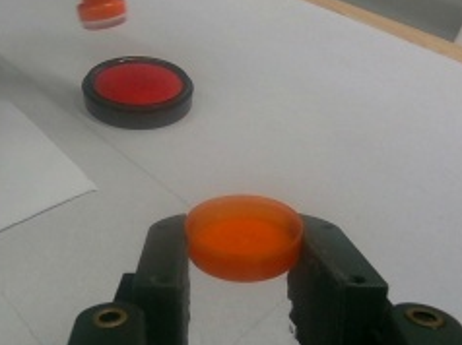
- The arm sets a ruler down so it separates the orange cap located at (101, 18) from the orange lid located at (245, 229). Which side of the ruler is the orange cap located at (101, 18) on in the image, left or right?
[A] left [B] right
- A
- To push the orange cap located at (101, 18) away from the orange lid, which side of the orange cap located at (101, 18) does my hand go on, left or right, from the camera's view?
[A] left [B] right
- B
- Which would a tape measure from the camera show a bigger reading for, the orange lid or the orange cap located at (101, 18)?
[A] the orange lid [B] the orange cap
- B
- Using a camera frame where z increases straight out from the lens, is the z value of the orange cap located at (101, 18) larger than that of the orange lid?
[A] no [B] yes
- B
